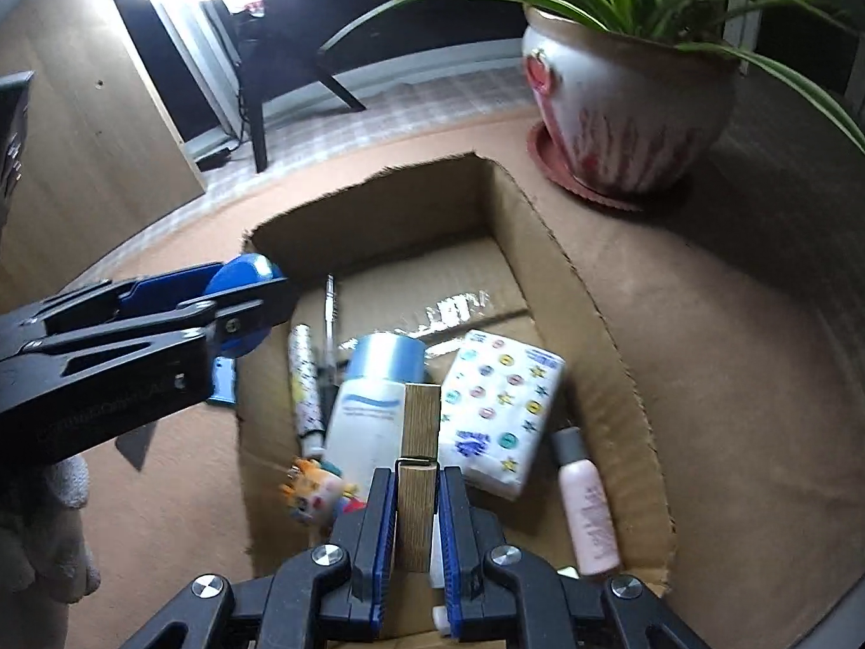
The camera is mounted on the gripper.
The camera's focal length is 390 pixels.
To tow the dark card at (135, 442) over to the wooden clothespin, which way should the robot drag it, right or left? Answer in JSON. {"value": "right"}
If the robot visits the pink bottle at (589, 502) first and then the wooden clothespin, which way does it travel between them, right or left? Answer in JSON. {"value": "left"}
